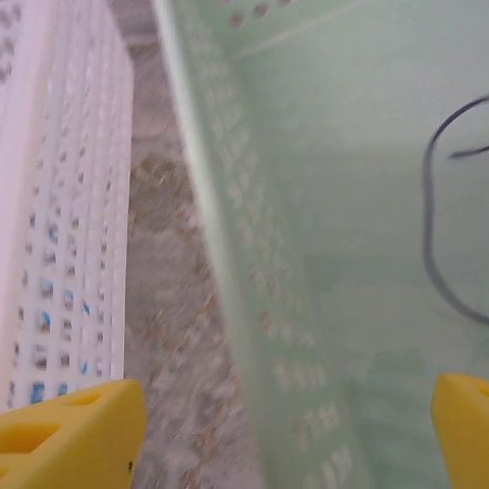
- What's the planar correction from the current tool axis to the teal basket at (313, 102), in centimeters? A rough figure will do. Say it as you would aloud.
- right two centimetres, up five centimetres
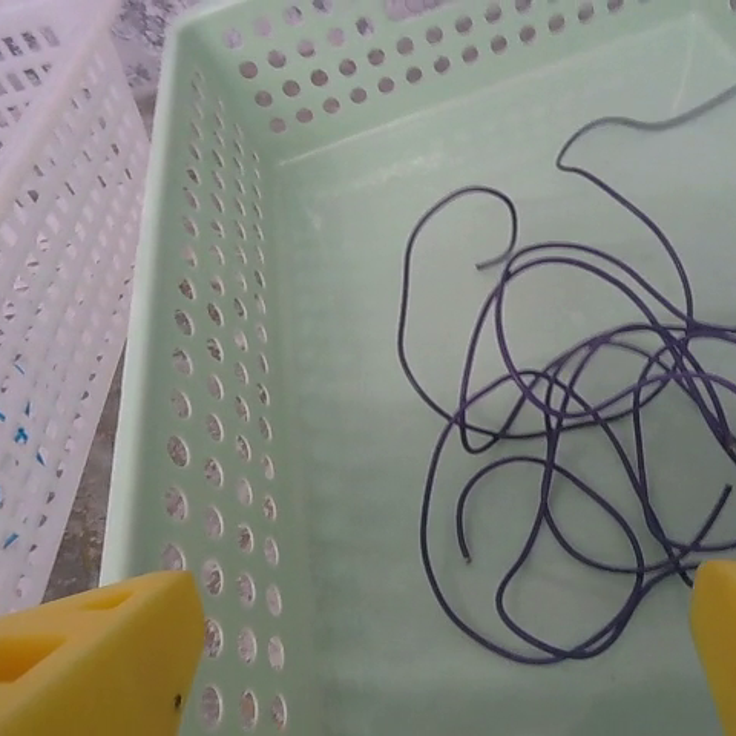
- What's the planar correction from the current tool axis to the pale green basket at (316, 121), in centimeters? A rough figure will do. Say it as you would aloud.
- left six centimetres, up six centimetres
